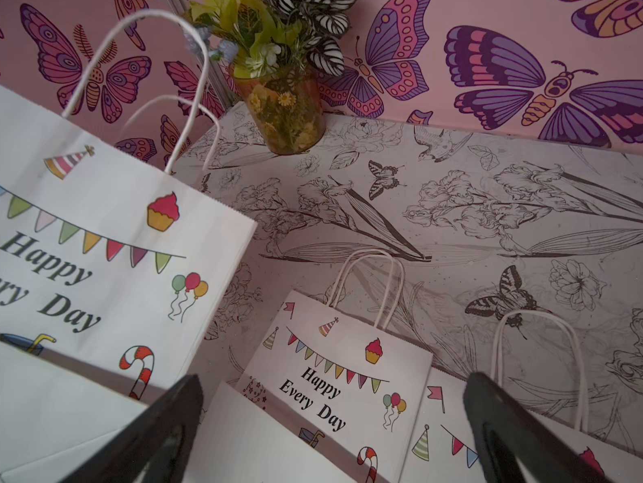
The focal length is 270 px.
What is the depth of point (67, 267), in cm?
18.0
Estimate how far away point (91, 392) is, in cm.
16.8
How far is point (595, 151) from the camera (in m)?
0.431
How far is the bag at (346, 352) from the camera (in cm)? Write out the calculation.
True span ~ 20.3 cm
Opposite edges: (278, 313), (420, 394)
Span in the image = sqrt((420 - 278)**2 + (394 - 313)**2) = 163 px
Distance = focal length * true span / span in the image = 270 * 20.3 / 163 = 33.6 cm
